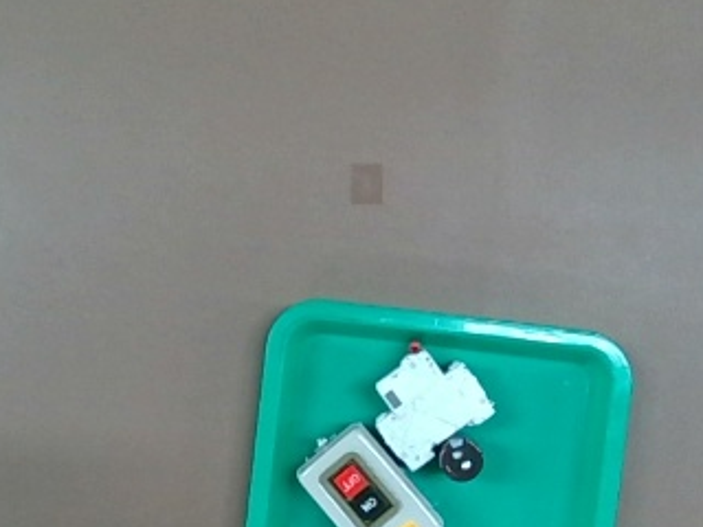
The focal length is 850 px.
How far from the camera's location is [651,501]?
624mm

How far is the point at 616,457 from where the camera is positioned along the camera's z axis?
1.963 ft

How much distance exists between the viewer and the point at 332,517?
56.8cm

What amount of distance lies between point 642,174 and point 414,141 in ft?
0.559

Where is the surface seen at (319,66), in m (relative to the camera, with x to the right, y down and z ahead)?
(-0.023, -0.140, 0.640)

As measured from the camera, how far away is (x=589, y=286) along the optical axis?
63.3cm

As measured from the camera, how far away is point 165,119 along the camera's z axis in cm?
63.6

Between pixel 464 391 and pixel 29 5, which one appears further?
pixel 29 5

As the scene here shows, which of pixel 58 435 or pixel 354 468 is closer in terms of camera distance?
pixel 354 468

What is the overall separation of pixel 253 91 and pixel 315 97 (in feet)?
0.147

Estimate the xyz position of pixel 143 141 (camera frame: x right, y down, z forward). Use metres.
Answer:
(-0.152, -0.087, 0.635)

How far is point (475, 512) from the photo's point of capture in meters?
0.618

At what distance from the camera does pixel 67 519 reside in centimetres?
61.5

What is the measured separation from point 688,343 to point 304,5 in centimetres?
37.7

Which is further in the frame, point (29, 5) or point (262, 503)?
point (29, 5)

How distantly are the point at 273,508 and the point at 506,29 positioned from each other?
0.386m

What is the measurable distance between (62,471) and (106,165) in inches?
8.96

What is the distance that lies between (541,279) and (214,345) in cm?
24.6

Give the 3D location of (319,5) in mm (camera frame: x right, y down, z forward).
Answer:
(-23, -184, 643)

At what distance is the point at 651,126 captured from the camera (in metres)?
0.641

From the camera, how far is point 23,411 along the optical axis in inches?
24.44
